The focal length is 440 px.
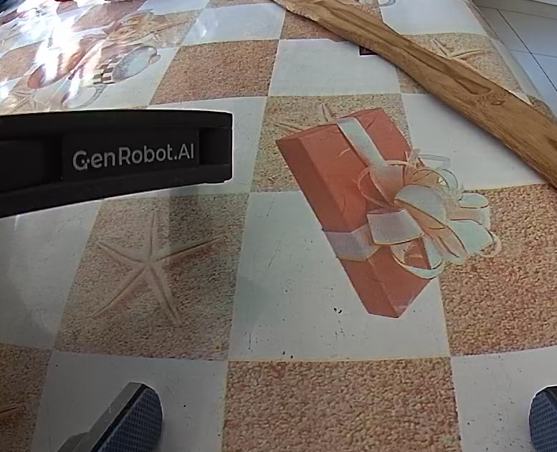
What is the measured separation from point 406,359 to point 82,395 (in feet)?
0.317

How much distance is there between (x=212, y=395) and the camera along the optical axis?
0.115m

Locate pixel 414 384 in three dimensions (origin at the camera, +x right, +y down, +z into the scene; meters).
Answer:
(0.036, 0.043, 0.109)

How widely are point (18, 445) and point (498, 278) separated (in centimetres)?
16.1

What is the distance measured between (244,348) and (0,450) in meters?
0.089

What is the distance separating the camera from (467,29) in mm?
236

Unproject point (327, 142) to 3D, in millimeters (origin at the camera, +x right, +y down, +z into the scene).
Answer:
(20, -35, 179)

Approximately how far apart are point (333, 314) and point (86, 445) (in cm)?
7.8

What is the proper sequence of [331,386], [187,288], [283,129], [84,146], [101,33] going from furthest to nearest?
[101,33] → [283,129] → [187,288] → [331,386] → [84,146]

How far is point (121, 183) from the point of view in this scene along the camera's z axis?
0.321 feet

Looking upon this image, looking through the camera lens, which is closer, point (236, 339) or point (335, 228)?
point (236, 339)

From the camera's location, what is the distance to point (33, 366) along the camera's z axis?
126 millimetres

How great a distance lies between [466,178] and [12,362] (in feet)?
0.583

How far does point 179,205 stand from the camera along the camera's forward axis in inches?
6.48

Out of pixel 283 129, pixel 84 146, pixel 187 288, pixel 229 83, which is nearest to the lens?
pixel 84 146

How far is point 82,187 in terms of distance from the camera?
0.290 ft

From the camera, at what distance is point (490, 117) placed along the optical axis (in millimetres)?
163

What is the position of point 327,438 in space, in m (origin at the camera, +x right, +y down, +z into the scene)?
(0.011, 0.054, 0.104)

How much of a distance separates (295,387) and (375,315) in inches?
1.25

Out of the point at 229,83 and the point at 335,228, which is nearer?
the point at 335,228

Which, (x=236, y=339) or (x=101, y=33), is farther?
(x=101, y=33)

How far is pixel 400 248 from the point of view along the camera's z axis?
0.139 meters

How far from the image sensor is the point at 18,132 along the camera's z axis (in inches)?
2.82
